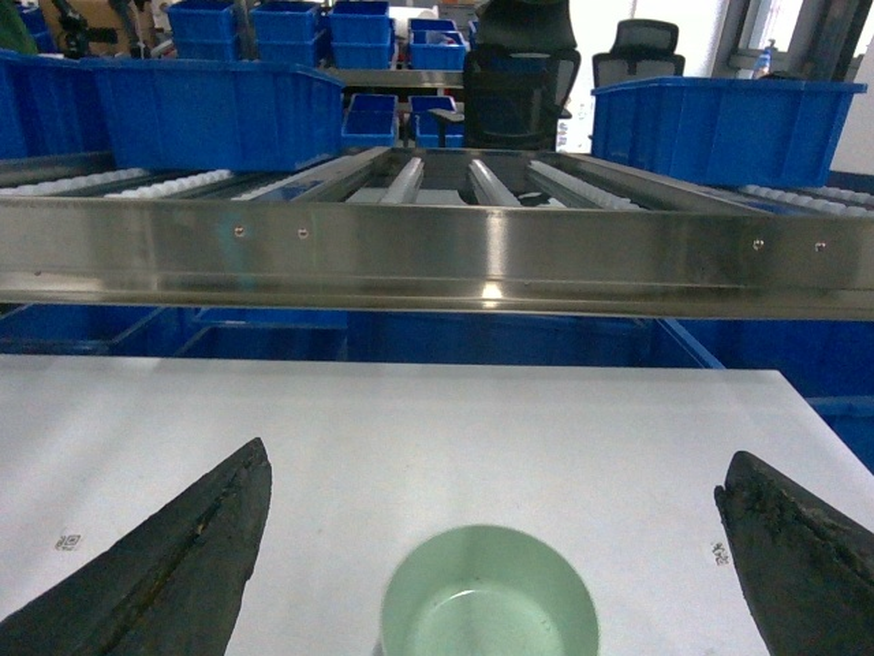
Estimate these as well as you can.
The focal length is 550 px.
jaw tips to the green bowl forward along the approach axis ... 13 cm
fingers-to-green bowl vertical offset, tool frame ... Down: 25 cm
